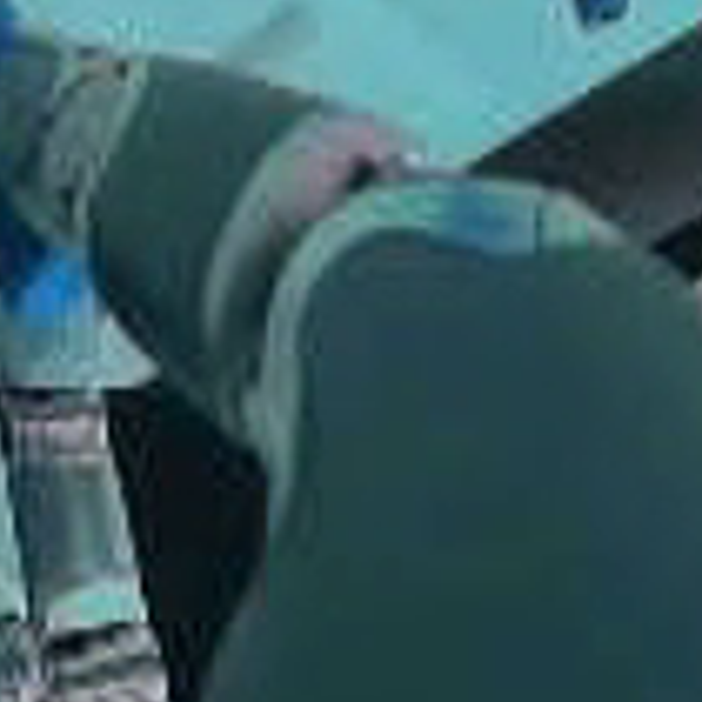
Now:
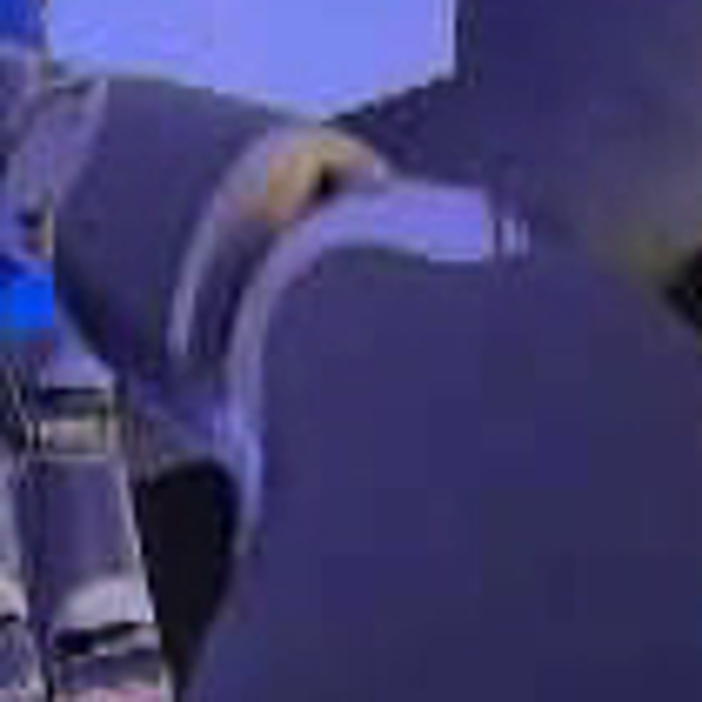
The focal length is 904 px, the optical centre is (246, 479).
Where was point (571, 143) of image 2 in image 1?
out of view
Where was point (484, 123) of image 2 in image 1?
out of view
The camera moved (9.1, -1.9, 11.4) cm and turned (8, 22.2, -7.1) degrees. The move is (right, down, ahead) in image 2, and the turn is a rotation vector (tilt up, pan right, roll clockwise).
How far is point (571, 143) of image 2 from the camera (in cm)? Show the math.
In image 1: out of view, so can't triangulate
Depth ≈ 30.2 cm
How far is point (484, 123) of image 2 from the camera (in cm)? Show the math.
In image 1: out of view, so can't triangulate
Depth ≈ 26.7 cm
